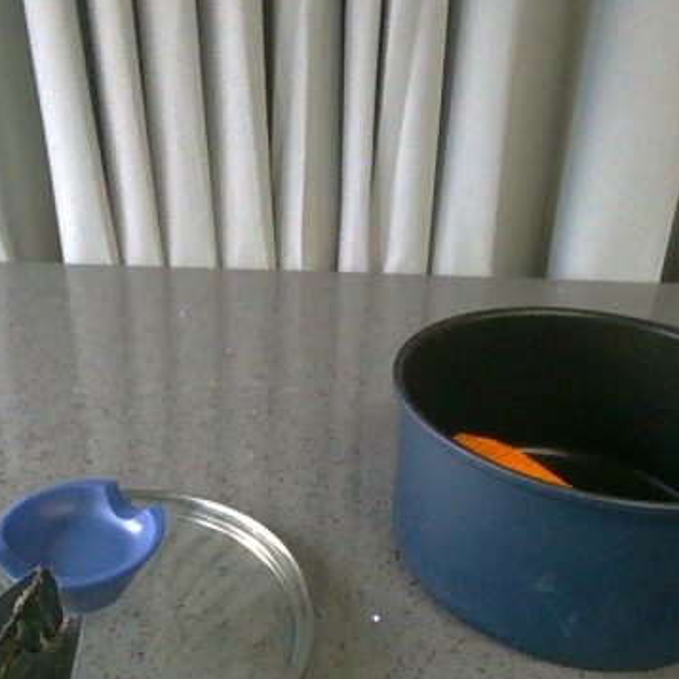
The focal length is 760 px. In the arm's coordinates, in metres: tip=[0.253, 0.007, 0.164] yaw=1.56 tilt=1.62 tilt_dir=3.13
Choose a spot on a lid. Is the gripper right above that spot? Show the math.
Lid: at (191, 664)
Where the gripper would land: below the image
Offset right in the image ~ -0.043 m
Offset up in the image ~ 0.133 m
Image right, in the arm's axes = (cos(yaw), sin(yaw)) = (cos(1.56), sin(1.56)) = (0.011, 1.000)
Image up, in the arm's axes = (-sin(yaw), cos(yaw)) = (-1.000, 0.011)
Move = offset right * image right + offset up * image up = -0.043 * (0.011, 1.000) + 0.133 * (-1.000, 0.011) = (-0.133, -0.042) m
Goal = tip + move = (0.253, 0.007) + (-0.133, -0.042) = (0.120, -0.035) m
Length of the move = sqrt((-0.133)**2 + (-0.042)**2) = 0.139 m
Lined up (within 0.02 m)? 0.139 >= 0.02, so no
